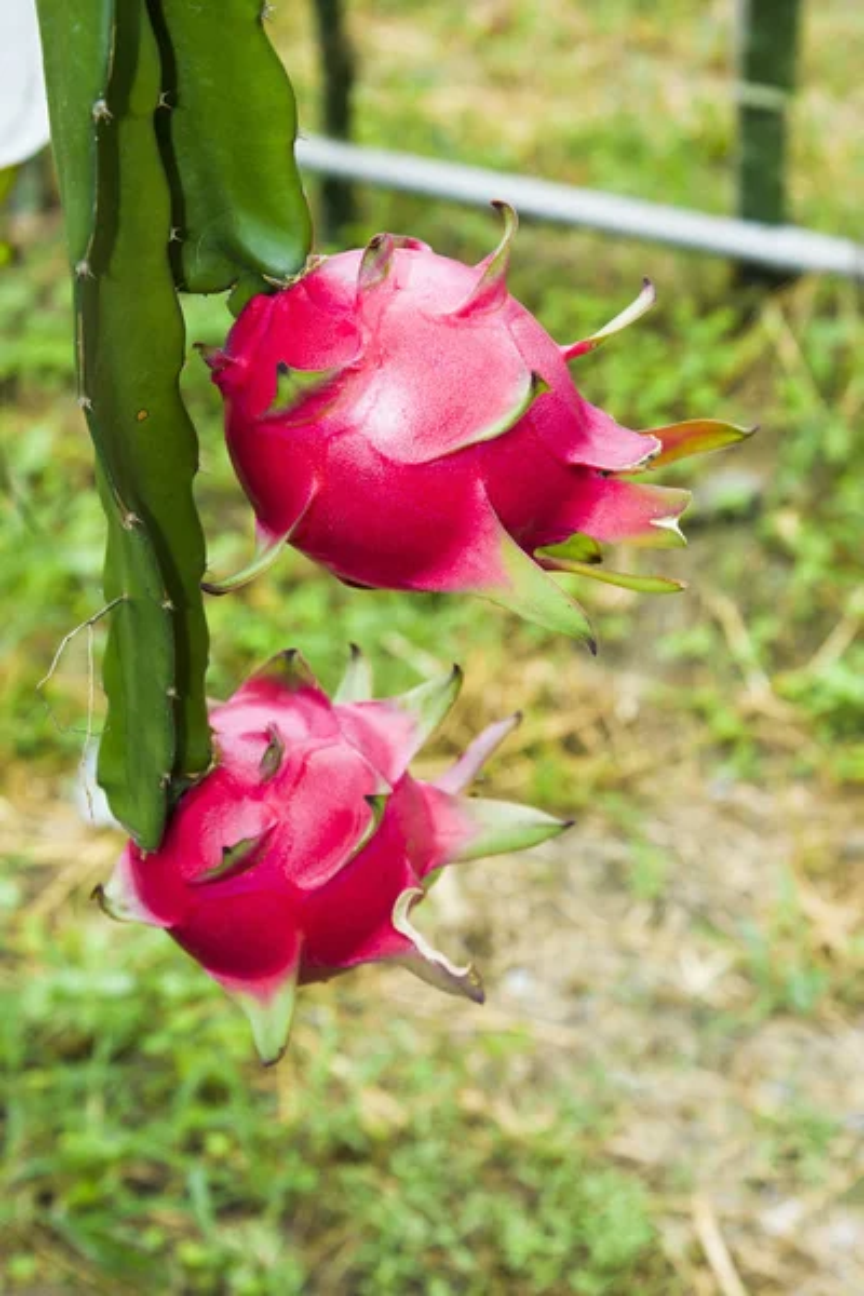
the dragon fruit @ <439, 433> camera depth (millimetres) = 710
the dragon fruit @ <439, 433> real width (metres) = 0.11
